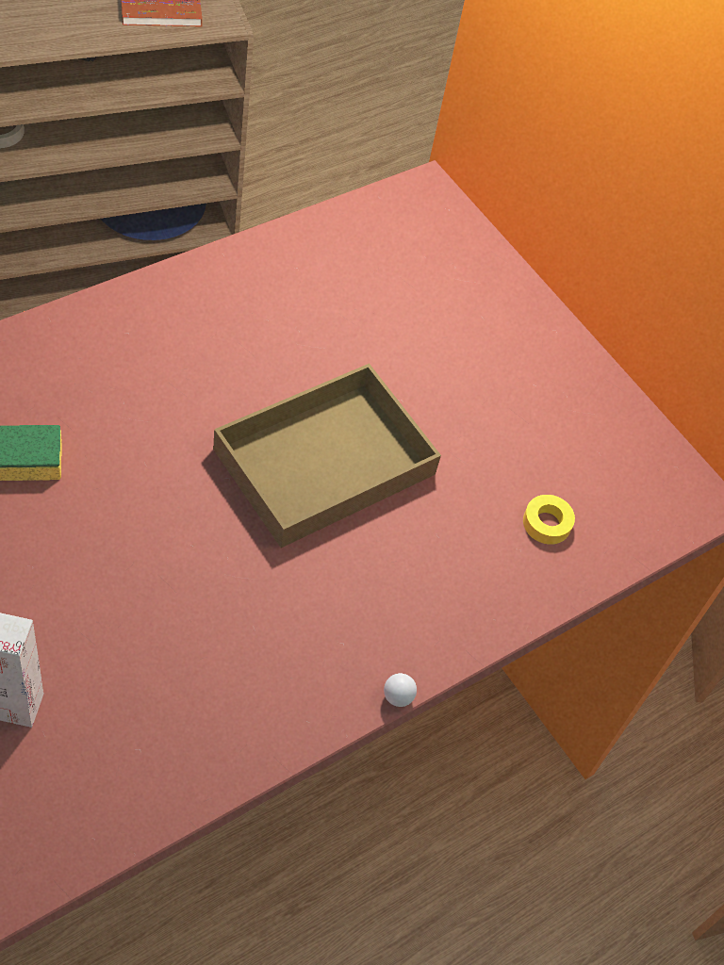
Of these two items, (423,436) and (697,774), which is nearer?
(423,436)

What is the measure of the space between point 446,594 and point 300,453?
0.258 meters

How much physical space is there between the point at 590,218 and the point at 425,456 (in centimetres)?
39.0

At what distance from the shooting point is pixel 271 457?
5.521 ft

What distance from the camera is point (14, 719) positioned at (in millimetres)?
1438

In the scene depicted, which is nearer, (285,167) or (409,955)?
(409,955)

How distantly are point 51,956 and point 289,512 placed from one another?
95.9 cm

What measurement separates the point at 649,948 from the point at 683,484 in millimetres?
940

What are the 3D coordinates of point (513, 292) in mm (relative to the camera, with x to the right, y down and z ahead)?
(212, -266, 1898)

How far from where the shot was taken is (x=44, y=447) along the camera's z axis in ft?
5.286

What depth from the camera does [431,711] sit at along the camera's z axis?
2465 millimetres

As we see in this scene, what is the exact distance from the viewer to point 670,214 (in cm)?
163.8

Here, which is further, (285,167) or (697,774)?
(285,167)

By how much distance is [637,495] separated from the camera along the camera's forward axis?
5.661ft

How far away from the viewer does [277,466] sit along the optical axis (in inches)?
66.01

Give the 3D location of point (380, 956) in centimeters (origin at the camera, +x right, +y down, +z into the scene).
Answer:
(3.0, 77.2, 220.5)

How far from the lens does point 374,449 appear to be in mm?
1710

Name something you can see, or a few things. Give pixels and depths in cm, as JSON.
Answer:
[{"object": "ball", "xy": [400, 690], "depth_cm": 149.0}]
